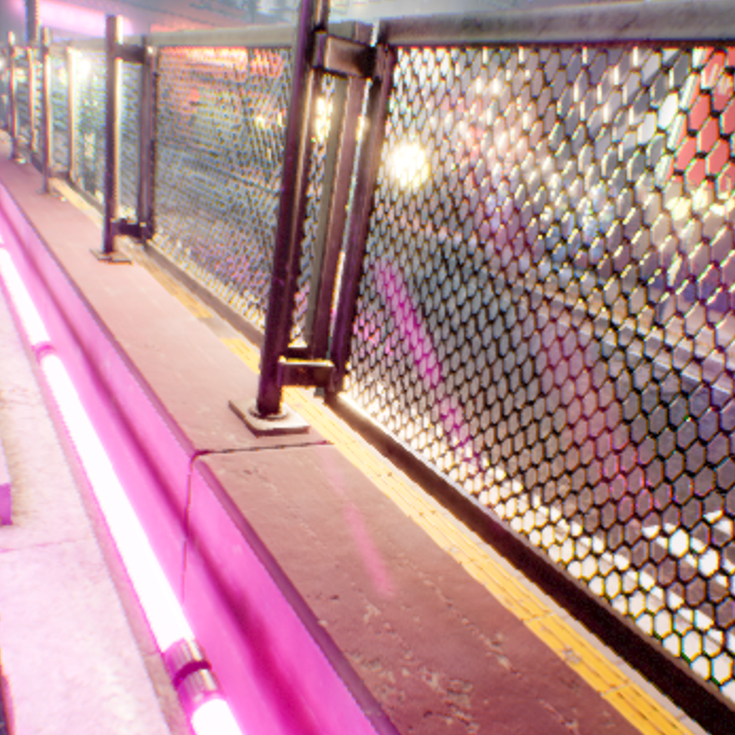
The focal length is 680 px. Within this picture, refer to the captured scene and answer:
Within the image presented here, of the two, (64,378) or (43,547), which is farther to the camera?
(64,378)

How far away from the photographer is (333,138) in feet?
7.52

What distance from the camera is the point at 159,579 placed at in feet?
5.89

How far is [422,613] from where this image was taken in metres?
1.48

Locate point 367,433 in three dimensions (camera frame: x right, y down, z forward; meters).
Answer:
(0.00, 0.22, 2.14)

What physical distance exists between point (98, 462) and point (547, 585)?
5.28ft

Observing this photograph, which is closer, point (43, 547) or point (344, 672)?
point (344, 672)

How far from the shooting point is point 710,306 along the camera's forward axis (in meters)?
14.2

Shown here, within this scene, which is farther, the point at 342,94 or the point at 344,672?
the point at 342,94

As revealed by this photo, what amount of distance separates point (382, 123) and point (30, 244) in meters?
3.95

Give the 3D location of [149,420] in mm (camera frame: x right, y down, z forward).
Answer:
(-787, 209, 2474)

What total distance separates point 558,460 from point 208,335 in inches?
140

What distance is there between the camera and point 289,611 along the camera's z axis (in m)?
1.48

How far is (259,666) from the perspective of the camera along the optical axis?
5.40 ft

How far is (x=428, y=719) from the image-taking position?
1184 millimetres

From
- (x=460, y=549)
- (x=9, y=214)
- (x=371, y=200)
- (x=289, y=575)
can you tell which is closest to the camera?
(x=289, y=575)

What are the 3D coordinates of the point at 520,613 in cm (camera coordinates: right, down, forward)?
(76, 122, 319)

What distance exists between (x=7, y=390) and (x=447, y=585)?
347cm

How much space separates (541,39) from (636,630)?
124 centimetres

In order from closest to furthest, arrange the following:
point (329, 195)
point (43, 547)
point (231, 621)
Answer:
point (231, 621)
point (329, 195)
point (43, 547)

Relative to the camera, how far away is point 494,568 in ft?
11.6

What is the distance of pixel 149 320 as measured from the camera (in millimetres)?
3298

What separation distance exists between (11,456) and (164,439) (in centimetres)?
154
